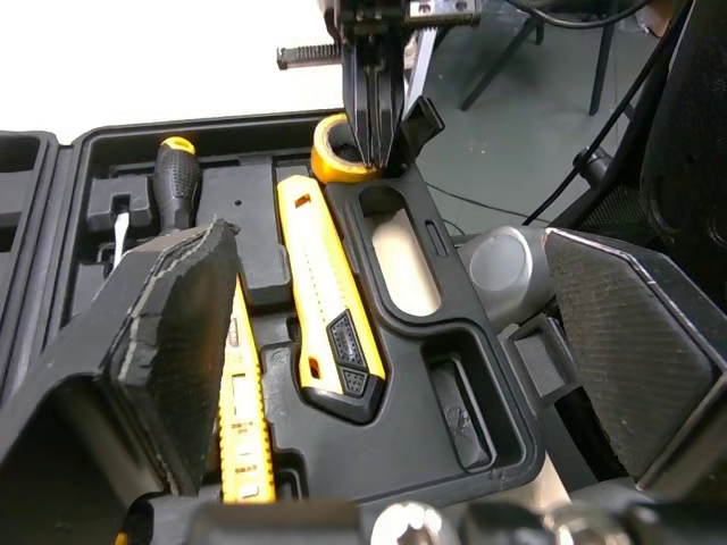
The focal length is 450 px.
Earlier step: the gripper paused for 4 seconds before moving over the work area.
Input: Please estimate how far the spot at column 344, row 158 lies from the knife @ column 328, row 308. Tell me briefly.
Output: Around 0.093 m.
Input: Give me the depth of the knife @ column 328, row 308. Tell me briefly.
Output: Maybe 0.197 m.
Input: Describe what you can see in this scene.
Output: A gripper's dark padded fingers are positioned over an open black case with molded slots that hold hand tools with yellow and black parts. The case sits at the edge of a white surface. A grey floor, cables and dark furniture legs are visible in the background.
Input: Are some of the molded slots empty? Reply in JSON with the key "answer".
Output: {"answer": "yes"}
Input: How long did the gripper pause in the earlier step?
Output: The gripper paused for 4 seconds.
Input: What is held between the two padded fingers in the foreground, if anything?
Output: The padded fingers are apart and do not appear to be holding anything.
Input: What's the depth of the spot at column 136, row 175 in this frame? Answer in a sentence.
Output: Its depth is about 0.253 m.
